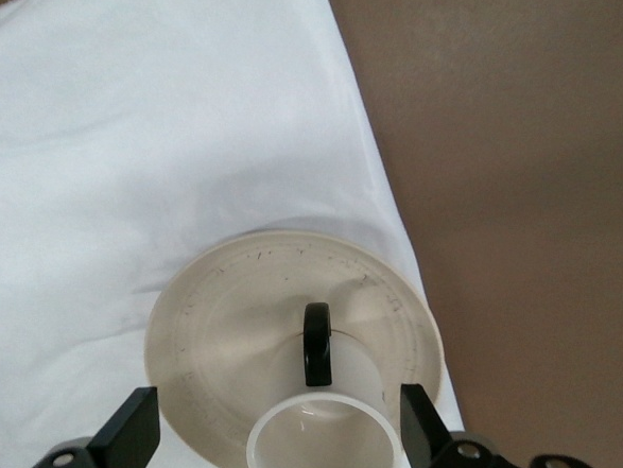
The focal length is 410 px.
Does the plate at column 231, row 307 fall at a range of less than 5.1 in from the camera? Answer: No.
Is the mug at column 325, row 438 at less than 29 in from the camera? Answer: Yes.
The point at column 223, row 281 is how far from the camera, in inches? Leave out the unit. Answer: 12.2
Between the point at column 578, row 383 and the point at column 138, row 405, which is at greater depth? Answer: point at column 578, row 383
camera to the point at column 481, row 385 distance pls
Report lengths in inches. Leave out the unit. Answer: 13.3
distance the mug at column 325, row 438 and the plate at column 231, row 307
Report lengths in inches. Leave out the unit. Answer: 5.1
